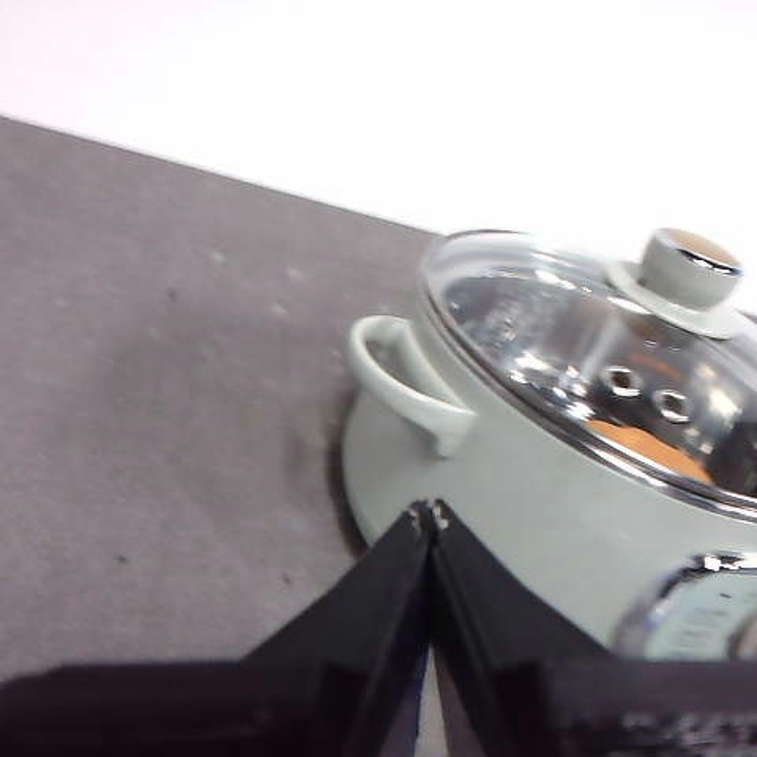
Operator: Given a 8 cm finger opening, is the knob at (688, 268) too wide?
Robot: no
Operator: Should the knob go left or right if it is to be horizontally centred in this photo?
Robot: left
